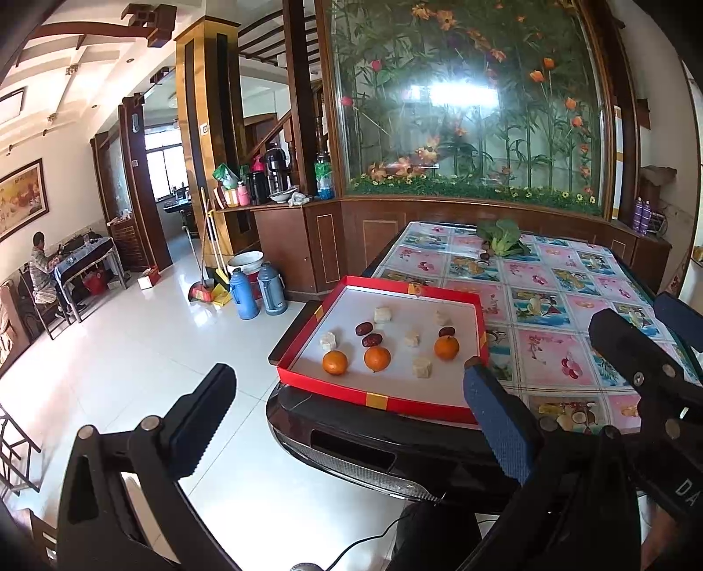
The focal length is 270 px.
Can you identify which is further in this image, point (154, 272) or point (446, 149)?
point (154, 272)

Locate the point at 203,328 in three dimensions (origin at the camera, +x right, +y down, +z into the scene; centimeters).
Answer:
(-103.9, 28.1, 172.3)

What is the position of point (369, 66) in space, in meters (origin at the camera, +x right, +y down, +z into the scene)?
(0.122, -1.315, 1.189)

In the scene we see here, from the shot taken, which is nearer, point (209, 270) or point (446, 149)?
point (446, 149)

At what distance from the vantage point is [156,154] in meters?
3.586

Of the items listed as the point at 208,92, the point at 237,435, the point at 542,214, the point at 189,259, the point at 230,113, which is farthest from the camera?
the point at 189,259

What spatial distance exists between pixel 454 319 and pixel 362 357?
0.175 meters

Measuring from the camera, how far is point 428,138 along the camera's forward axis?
131.7cm

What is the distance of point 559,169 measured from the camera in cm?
111.0

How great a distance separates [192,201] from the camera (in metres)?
1.922

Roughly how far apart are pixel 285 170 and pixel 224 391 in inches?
76.22

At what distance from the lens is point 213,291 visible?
81.15 inches

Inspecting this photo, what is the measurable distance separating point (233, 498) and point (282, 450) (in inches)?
11.90

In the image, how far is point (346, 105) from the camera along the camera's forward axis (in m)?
1.363

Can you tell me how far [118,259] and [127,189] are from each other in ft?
2.927

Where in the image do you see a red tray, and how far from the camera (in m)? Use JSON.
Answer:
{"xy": [373, 398], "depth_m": 0.276}

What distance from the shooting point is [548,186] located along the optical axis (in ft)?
3.880

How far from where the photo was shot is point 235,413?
3.639 ft
